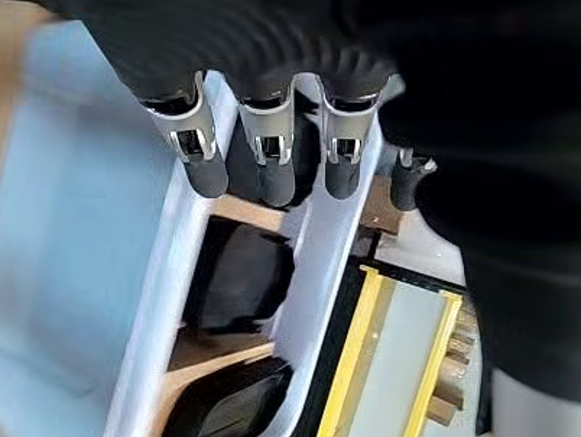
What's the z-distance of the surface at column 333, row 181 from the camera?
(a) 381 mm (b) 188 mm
(b)
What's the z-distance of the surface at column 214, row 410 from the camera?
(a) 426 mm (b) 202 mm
(a)
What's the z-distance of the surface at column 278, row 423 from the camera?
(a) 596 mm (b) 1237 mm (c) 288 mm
(a)
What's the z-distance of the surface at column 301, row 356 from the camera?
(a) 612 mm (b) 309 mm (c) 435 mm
(a)
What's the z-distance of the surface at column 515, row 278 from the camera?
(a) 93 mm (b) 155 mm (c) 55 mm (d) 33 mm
(c)
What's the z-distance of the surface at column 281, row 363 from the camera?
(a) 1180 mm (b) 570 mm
(b)
